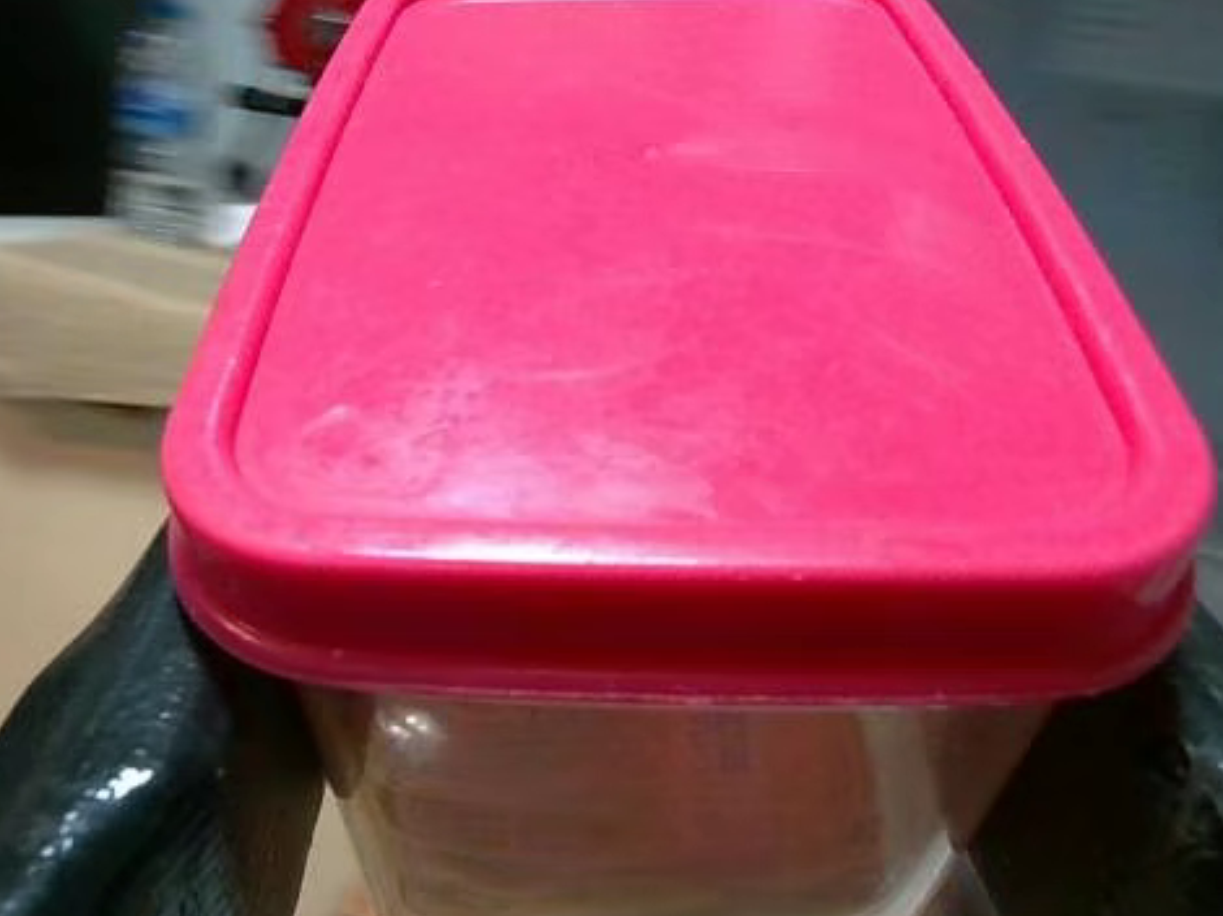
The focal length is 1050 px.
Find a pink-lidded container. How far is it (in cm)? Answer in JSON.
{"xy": [683, 443], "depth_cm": 6.2}
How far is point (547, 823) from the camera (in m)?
0.077
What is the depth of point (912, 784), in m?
0.070
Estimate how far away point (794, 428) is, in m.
0.062
